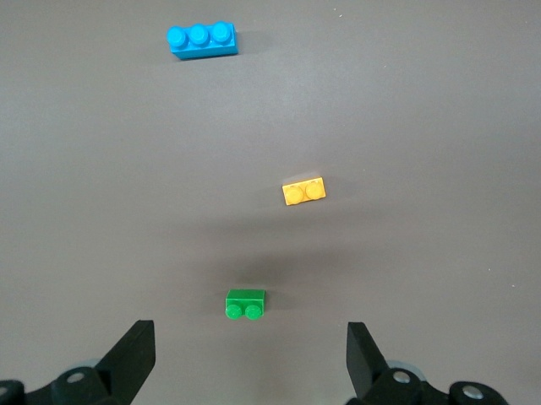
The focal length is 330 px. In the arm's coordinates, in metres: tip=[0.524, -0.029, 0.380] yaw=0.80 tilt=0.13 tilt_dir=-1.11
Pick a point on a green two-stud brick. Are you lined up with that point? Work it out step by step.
Green two-stud brick: pixel (246, 305)
Going straight down, the gripper lands at: (277, 194)
Error right in the image: about -0.053 m
Error up in the image: about -0.175 m
Image right, in the arm's axes = (cos(yaw), sin(yaw)) = (cos(0.80), sin(0.80)) = (0.697, 0.717)
Image up, in the arm's axes = (-sin(yaw), cos(yaw)) = (-0.717, 0.697)
Move = error right * image right + error up * image up = -0.053 * (0.697, 0.717) + (-0.175) * (-0.717, 0.697) = (0.089, -0.160) m
Target = tip + move = (0.524, -0.029) + (0.089, -0.160) = (0.613, -0.189) m
Length of the move = sqrt(0.089^2 + (-0.160)^2) = 0.183 m
Lined up (within 0.02 m)? 0.183 >= 0.02, so no
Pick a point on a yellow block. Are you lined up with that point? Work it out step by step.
Yellow block: pixel (303, 191)
Going straight down, the gripper lands at: (277, 194)
Error right in the image: about 0.041 m
Error up in the image: about 0.011 m
Image right, in the arm's axes = (cos(yaw), sin(yaw)) = (cos(0.80), sin(0.80)) = (0.697, 0.717)
Image up, in the arm's axes = (-sin(yaw), cos(yaw)) = (-0.717, 0.697)
Move = error right * image right + error up * image up = 0.041 * (0.697, 0.717) + 0.011 * (-0.717, 0.697) = (0.021, 0.037) m
Target = tip + move = (0.524, -0.029) + (0.021, 0.037) = (0.545, 0.008) m
Length of the move = sqrt(0.021^2 + 0.037^2) = 0.043 m
Lined up (within 0.02 m)? 0.043 >= 0.02, so no
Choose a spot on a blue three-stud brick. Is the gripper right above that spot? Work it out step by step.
Blue three-stud brick: pixel (203, 40)
Going straight down, the gripper lands at: (277, 194)
Error right in the image: about -0.098 m
Error up in the image: about 0.227 m
Image right, in the arm's axes = (cos(yaw), sin(yaw)) = (cos(0.80), sin(0.80)) = (0.697, 0.717)
Image up, in the arm's axes = (-sin(yaw), cos(yaw)) = (-0.717, 0.697)
Move = error right * image right + error up * image up = -0.098 * (0.697, 0.717) + 0.227 * (-0.717, 0.697) = (-0.231, 0.088) m
Target = tip + move = (0.524, -0.029) + (-0.231, 0.088) = (0.293, 0.059) m
Length of the move = sqrt((-0.231)^2 + 0.088^2) = 0.247 m
Lined up (within 0.02 m)? 0.247 >= 0.02, so no
